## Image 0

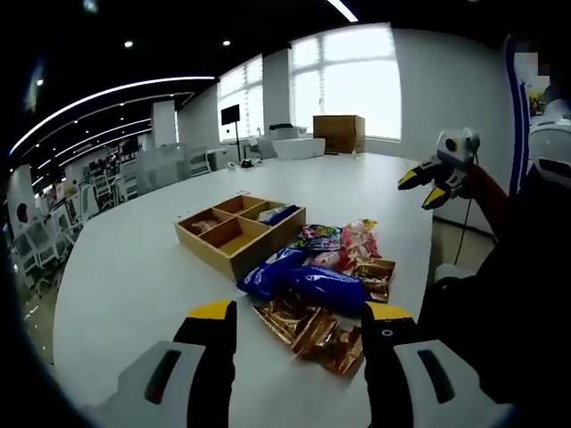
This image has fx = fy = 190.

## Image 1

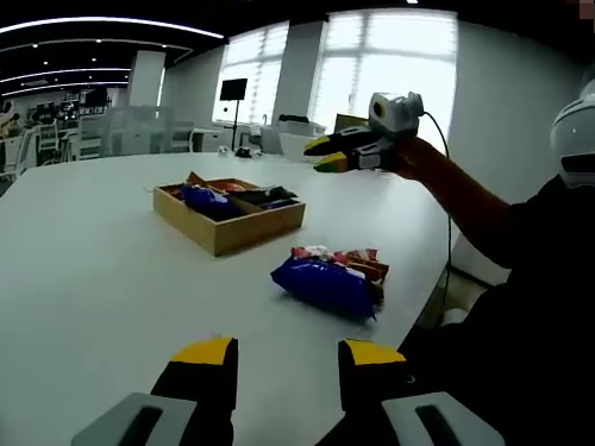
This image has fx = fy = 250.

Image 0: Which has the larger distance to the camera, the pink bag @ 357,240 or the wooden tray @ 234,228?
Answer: wooden tray
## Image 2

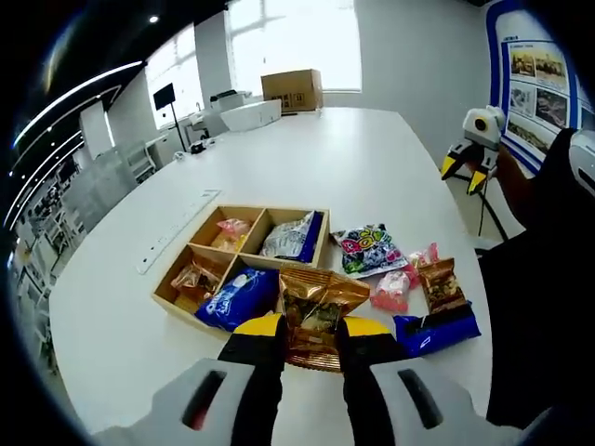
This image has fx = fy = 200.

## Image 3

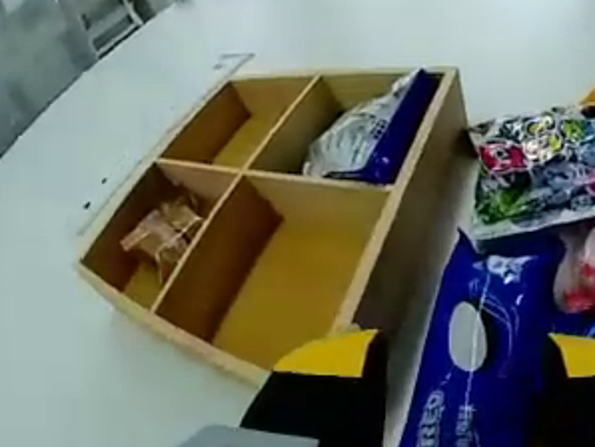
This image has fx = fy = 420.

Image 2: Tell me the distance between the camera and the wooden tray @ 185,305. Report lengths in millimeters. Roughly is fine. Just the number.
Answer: 214
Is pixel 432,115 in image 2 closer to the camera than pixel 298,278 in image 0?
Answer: no
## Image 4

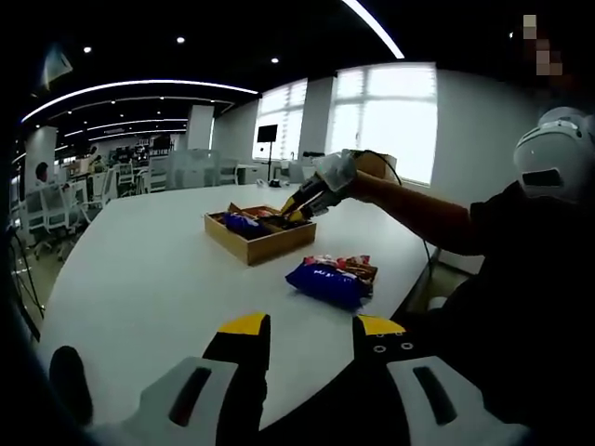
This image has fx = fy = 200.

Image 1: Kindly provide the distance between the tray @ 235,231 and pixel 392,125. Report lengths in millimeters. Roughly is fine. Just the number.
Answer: 275
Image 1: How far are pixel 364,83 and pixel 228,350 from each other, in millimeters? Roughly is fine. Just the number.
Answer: 2961
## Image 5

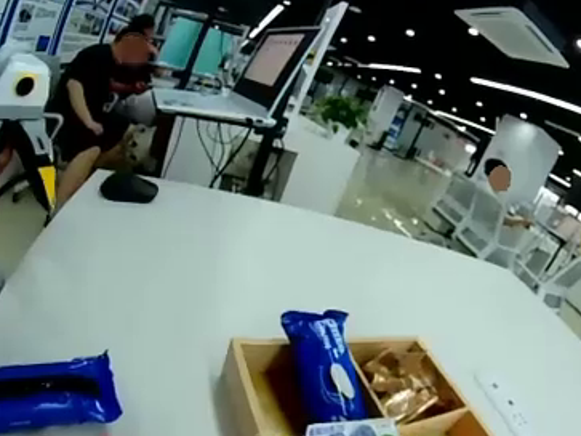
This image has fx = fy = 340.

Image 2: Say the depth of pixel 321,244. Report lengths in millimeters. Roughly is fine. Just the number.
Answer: 235
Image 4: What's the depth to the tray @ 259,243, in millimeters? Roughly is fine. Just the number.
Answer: 350
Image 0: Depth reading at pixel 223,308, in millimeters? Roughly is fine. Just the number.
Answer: 89
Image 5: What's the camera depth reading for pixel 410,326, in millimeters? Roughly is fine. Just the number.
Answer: 429
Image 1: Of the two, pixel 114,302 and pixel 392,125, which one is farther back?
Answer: pixel 392,125
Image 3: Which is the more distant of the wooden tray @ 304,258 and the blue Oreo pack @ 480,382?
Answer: wooden tray
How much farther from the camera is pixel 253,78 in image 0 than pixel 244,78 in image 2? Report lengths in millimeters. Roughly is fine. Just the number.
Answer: 891
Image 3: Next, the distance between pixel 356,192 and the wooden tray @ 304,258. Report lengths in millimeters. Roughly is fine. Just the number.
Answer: 57
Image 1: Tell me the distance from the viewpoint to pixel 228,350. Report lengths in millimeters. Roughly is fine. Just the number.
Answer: 95
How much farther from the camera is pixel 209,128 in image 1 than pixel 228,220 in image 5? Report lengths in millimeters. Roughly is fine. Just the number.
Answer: 3769
